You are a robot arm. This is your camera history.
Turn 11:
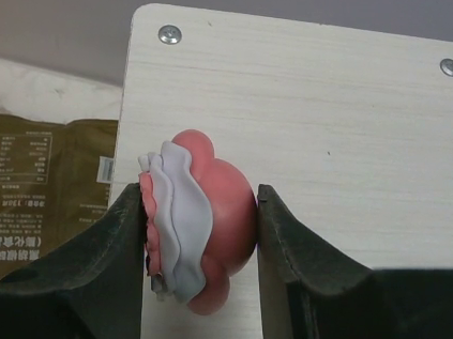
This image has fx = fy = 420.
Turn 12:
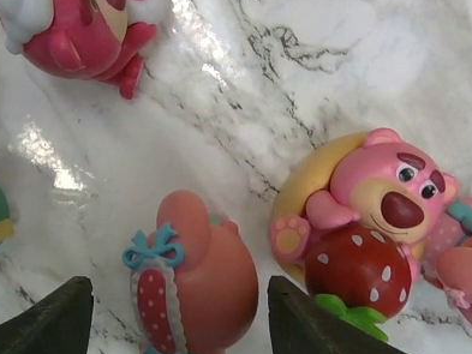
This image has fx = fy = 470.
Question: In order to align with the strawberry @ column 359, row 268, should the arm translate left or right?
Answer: right

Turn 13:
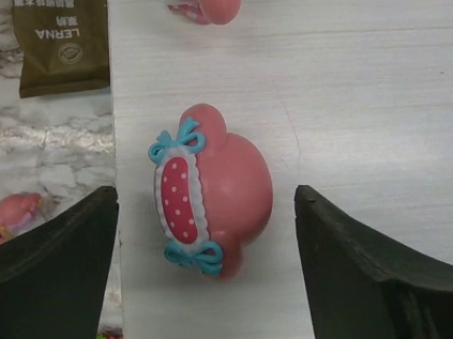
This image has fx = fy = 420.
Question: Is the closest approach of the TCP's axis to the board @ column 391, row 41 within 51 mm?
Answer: no

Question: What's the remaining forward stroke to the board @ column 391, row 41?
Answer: roughly 73 mm

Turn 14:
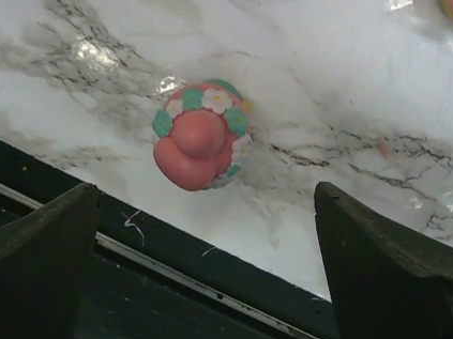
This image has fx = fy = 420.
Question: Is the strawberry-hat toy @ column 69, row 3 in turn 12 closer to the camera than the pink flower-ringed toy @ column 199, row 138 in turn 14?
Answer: yes

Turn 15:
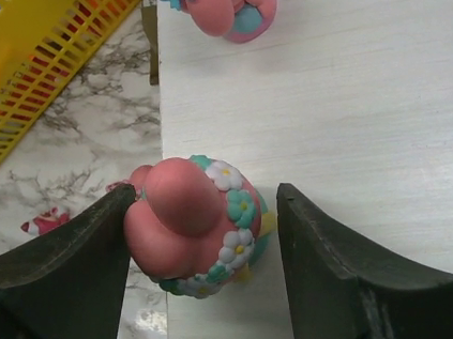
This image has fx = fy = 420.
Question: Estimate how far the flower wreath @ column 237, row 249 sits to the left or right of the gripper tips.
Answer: right: 11 mm

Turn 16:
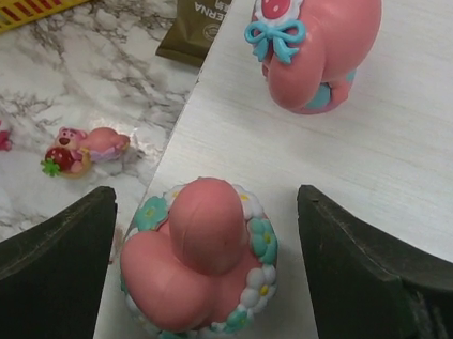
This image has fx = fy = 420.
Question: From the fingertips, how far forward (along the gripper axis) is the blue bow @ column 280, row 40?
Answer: roughly 14 mm

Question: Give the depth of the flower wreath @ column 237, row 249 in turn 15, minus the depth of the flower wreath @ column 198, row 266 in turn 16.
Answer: 43 mm

